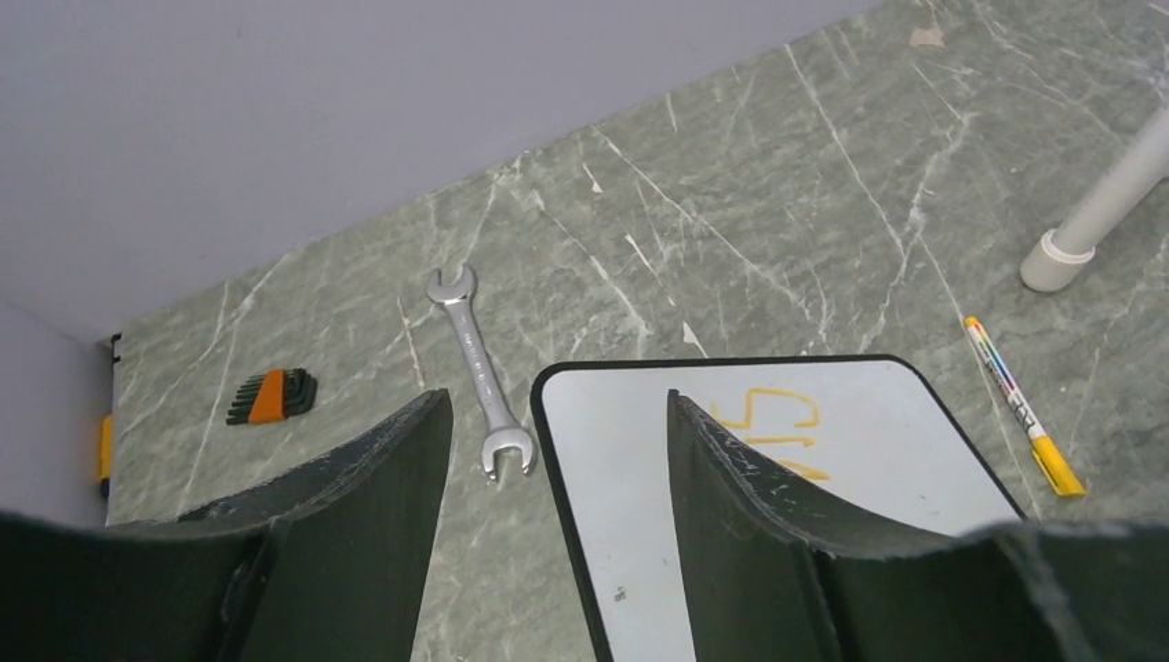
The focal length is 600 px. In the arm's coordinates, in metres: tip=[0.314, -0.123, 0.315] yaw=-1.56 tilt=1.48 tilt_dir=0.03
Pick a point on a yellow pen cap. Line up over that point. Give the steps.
Yellow pen cap: at (1064, 483)
Going straight down, the gripper lands at: (616, 547)
Gap right in the image ≈ 0.282 m
Gap up in the image ≈ 0.068 m
Image right, in the arm's axes = (cos(yaw), sin(yaw)) = (cos(-1.56), sin(-1.56)) = (0.011, -1.000)
Image up, in the arm's axes = (-sin(yaw), cos(yaw)) = (1.000, 0.011)
Move = gap right · image right + gap up · image up = 0.282 · (0.011, -1.000) + 0.068 · (1.000, 0.011) = (0.071, -0.281) m
New position = tip + move = (0.314, -0.123) + (0.071, -0.281) = (0.385, -0.404) m
Distance to move = √(0.071² + (-0.281)²) = 0.290 m
Lined up to begin with (within 0.02 m)? 0.290 ≥ 0.02, so no
